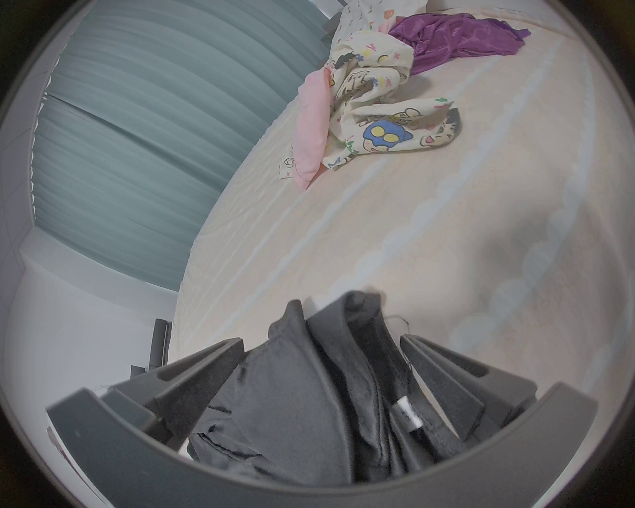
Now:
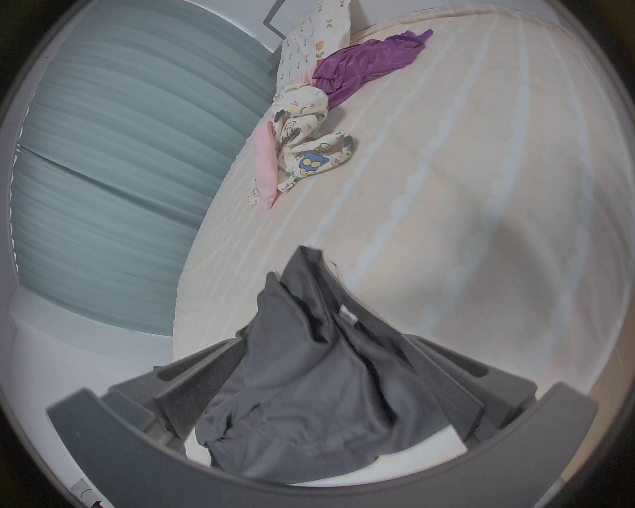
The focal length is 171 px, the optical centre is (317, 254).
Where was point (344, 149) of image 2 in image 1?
[447, 126]
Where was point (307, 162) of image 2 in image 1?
[377, 131]
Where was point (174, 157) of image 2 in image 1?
[207, 114]
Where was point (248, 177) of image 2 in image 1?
[283, 144]
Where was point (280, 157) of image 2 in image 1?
[334, 118]
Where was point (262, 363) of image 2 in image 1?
[260, 400]
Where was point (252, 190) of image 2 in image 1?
[286, 159]
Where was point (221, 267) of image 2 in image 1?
[233, 245]
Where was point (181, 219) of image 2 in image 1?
[206, 179]
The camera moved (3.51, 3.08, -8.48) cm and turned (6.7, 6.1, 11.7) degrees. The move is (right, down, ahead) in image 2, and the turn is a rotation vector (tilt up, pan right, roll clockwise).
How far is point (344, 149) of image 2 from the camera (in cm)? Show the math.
Match in image 1: (447, 126)
Lens distortion: too large to triangulate
Estimated depth ≈ 20.2 cm
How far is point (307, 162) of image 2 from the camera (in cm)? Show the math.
Match in image 1: (377, 131)
Lens distortion: too large to triangulate
Estimated depth ≈ 24.3 cm
